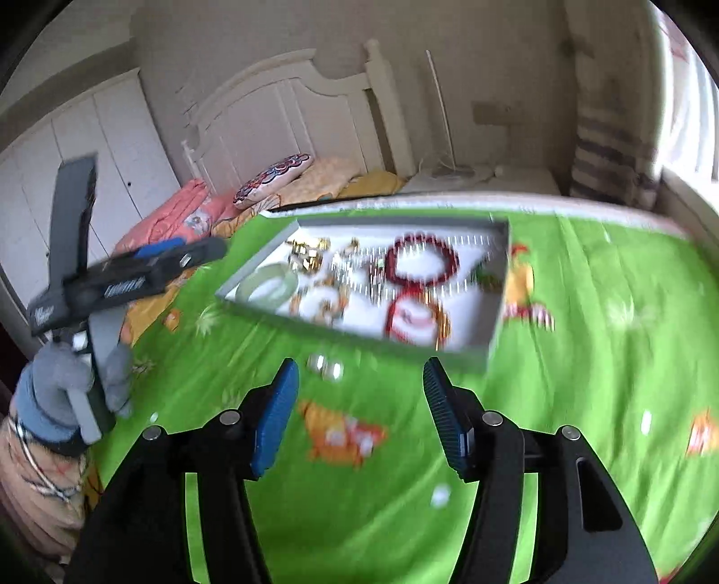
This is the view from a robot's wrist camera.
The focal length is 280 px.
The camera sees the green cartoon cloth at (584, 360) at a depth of 0.145 m.
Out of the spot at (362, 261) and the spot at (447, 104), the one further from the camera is the spot at (447, 104).
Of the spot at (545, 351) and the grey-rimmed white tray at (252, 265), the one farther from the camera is the grey-rimmed white tray at (252, 265).
